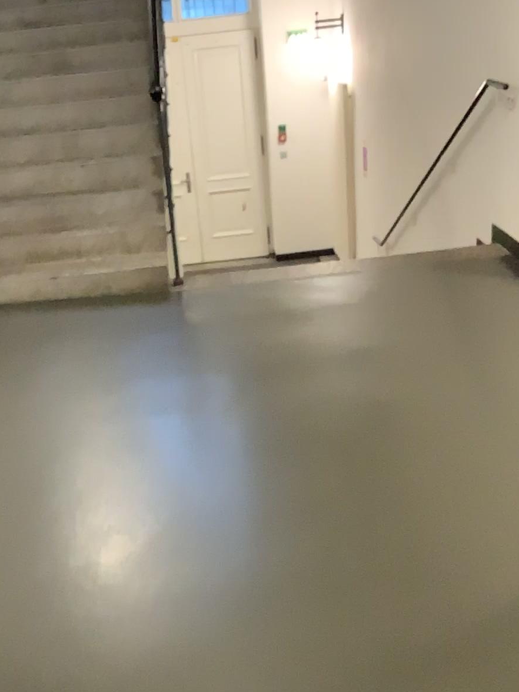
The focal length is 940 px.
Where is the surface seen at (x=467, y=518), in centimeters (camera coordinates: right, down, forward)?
(61, 51, 276)

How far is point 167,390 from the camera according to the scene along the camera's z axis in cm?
388

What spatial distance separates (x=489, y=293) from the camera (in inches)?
188

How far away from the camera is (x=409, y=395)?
364 cm

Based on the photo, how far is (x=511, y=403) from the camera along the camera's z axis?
348 centimetres

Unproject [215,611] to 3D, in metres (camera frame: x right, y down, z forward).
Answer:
(-0.11, 0.69, 2.42)

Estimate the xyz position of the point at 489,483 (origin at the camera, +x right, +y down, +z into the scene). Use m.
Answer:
(0.72, 0.43, 2.95)

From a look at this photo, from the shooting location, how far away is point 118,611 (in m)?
2.45

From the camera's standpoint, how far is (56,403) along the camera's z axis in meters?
3.82

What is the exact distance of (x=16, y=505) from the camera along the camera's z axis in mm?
3032

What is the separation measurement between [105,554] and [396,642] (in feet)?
3.05

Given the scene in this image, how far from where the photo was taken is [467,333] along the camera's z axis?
13.9ft

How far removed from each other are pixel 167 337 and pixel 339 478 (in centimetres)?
170

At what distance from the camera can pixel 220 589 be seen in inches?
99.1
